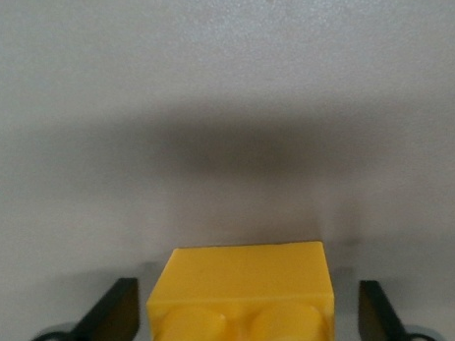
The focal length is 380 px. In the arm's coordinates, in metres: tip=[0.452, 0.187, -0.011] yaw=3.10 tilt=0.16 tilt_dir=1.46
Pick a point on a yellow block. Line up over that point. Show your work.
Yellow block: at (246, 310)
Spot straight below the gripper: (250, 288)
Error right in the image ≈ 0.003 m
Error up in the image ≈ 0.023 m (measured parallel to the ground, though from here the point appears below the landing spot)
Image right, in the arm's axes = (cos(yaw), sin(yaw)) = (cos(3.10), sin(3.10)) = (-0.999, 0.042)
Image up, in the arm's axes = (-sin(yaw), cos(yaw)) = (-0.042, -0.999)
Move = error right × image right + error up × image up = 0.003 × (-0.999, 0.042) + 0.023 × (-0.042, -0.999) = (-0.004, -0.023) m
Target = tip + move = (0.452, 0.187) + (-0.004, -0.023) = (0.448, 0.164) m
Length of the move = √((-0.004)² + (-0.023)²) = 0.023 m
Lined up already (within 0.02 m)? 0.023 ≥ 0.02, so no
